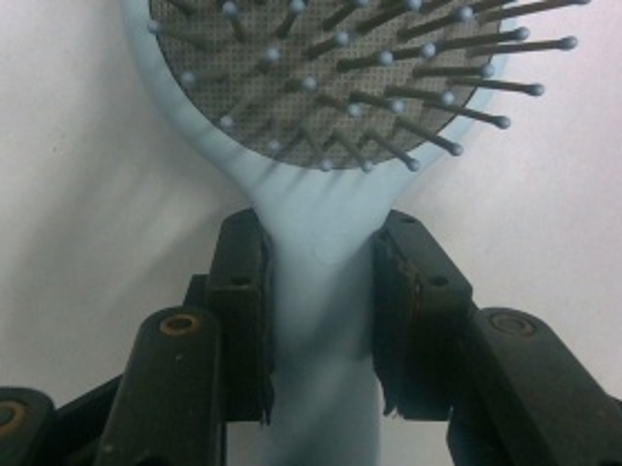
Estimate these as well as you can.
the pale blue handle seen at [324, 333] camera distance (cm): 8.6
point-to-point distance the spot at pixel [199, 235]–the spot at pixel [382, 230] (cm): 4.1
viewer distance to the spot at pixel [382, 230] (cm): 8.9
camera range to the spot at pixel [34, 110] (cm): 9.9
3D distance between the spot at pixel [377, 306] and the pale blue handle seen at [324, 333] (cm): 1.1
larger camera distance the spot at pixel [377, 306] or the spot at pixel [199, 235]: spot at pixel [199, 235]
the spot at pixel [219, 208] depth (cm): 10.6
